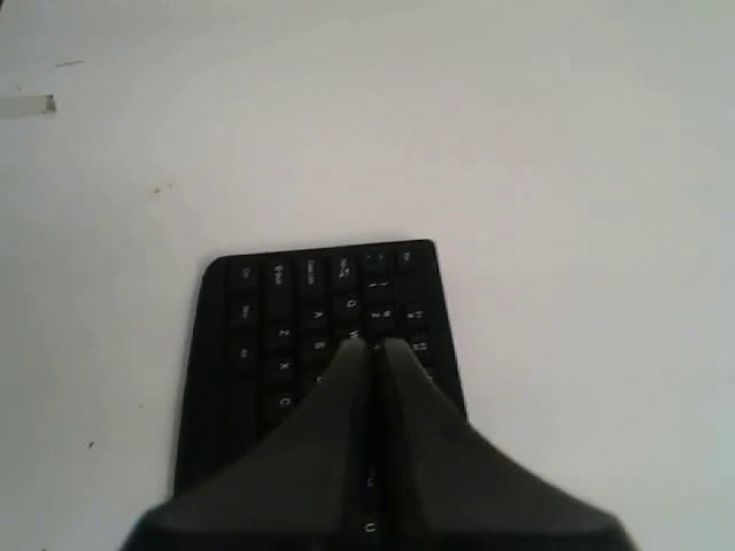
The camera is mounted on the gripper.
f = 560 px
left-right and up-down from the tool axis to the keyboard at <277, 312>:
left: 1.9 inches, then down: 2.7 inches
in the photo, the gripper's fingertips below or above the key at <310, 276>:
below
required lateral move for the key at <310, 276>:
left
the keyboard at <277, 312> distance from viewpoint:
12.4 inches
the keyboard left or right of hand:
left
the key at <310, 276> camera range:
12.9 inches
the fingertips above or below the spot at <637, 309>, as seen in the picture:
below
